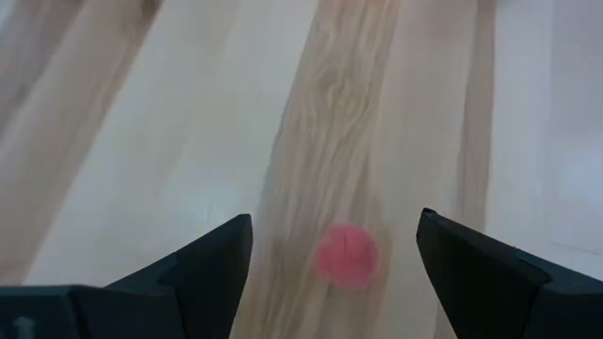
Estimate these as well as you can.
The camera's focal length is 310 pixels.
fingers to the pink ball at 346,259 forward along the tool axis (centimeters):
2.0
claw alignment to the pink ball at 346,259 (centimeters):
right 0.9 / down 2.8
